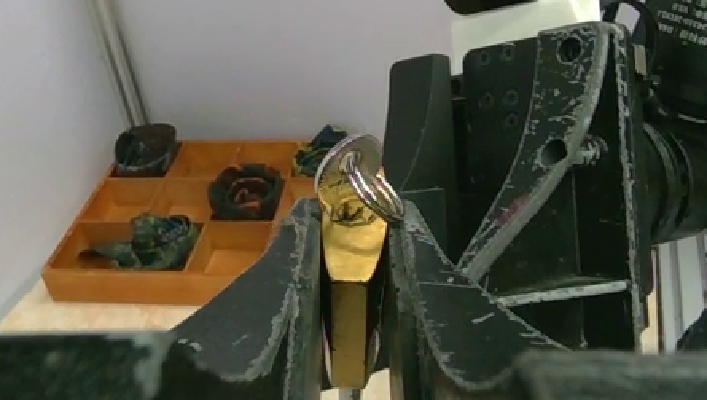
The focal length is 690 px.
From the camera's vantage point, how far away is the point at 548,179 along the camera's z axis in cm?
19.0

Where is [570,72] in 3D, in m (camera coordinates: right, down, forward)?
(0.064, -0.037, 0.198)

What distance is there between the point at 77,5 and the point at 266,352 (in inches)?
35.89

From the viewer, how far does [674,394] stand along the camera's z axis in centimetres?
3.3

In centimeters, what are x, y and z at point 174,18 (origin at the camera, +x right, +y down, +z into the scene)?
(-23.9, -24.2, 89.7)

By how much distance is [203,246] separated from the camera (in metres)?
0.812

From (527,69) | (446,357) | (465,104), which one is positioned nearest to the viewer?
(446,357)

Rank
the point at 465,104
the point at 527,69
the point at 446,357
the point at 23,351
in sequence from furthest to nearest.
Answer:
1. the point at 465,104
2. the point at 527,69
3. the point at 446,357
4. the point at 23,351

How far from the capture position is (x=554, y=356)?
0.041 m

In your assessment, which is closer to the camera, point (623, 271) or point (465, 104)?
point (623, 271)

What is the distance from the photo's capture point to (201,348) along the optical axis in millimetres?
75

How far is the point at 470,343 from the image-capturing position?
0.250 ft

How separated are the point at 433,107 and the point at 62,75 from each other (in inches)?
29.97

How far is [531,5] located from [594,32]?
1.82 inches

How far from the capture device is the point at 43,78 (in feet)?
2.761

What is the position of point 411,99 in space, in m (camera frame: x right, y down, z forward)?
(0.020, -0.035, 0.238)

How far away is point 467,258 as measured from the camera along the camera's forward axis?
7.54 inches

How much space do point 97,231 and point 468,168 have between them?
0.704 meters

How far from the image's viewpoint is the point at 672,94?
0.261 metres

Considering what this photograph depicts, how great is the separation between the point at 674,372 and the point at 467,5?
0.233 meters

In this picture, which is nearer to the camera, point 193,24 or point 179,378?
point 179,378

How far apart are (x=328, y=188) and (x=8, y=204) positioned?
80.8 centimetres

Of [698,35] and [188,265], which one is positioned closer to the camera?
[698,35]
